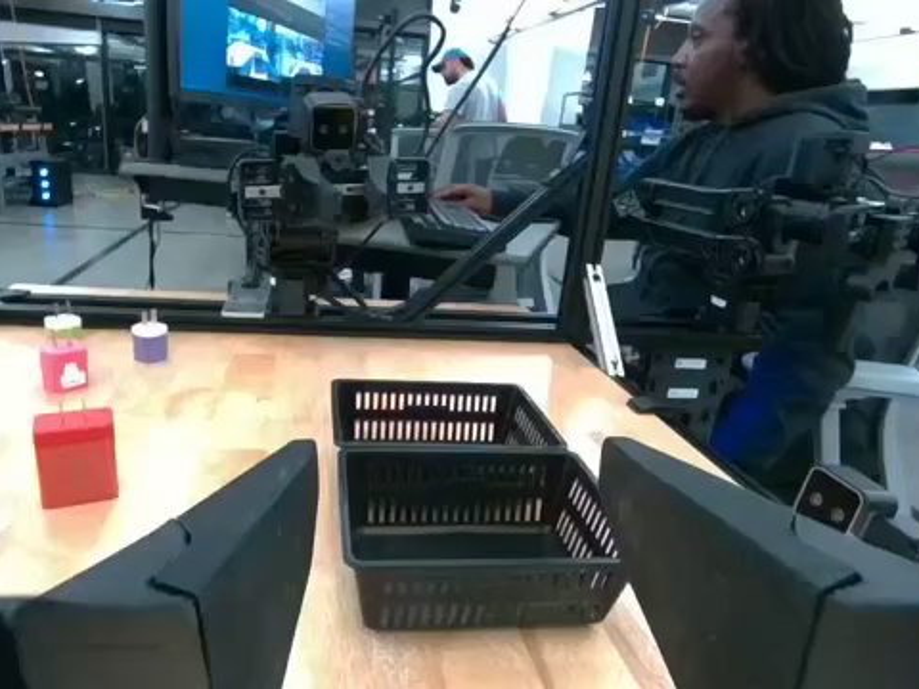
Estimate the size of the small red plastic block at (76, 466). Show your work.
Real span ≈ 5.8 cm
Opposite edges: (72, 413), (80, 502)
Span in pixels = √((80 − 72)² + (502 − 413)²) = 89 px
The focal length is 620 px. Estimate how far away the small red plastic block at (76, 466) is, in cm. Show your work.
Depth = focal length × real span ÷ span in pixels = 620 × 5.8 ÷ 89 = 40.4 cm
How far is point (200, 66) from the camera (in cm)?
110.1
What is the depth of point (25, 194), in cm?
486.3
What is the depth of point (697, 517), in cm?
7.7
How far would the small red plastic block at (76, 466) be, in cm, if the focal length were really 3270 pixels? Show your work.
Depth = focal length × real span ÷ span in pixels = 3270 × 5.8 ÷ 89 = 213.1 cm
